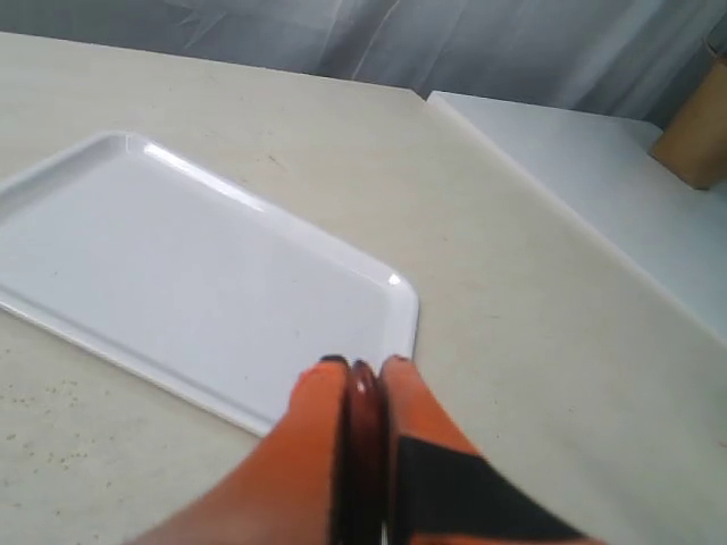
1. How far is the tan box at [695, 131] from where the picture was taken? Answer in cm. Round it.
Approximately 134 cm.
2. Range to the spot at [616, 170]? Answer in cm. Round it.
About 109 cm.
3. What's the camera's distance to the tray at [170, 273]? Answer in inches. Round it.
About 13 in.
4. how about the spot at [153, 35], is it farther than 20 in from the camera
Yep.
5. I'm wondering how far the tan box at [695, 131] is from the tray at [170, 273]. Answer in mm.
About 1383 mm.
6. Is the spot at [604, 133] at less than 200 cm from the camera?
Yep.
